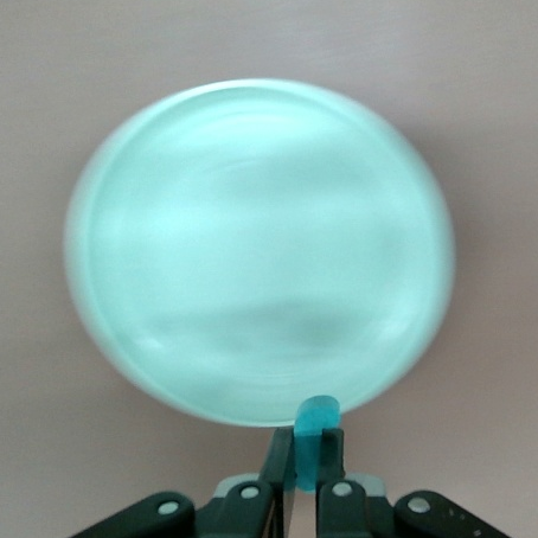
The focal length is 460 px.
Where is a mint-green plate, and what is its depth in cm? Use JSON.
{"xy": [258, 237], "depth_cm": 26.5}
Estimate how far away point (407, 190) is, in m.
0.242
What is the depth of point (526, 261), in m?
0.283
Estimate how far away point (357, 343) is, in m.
0.286
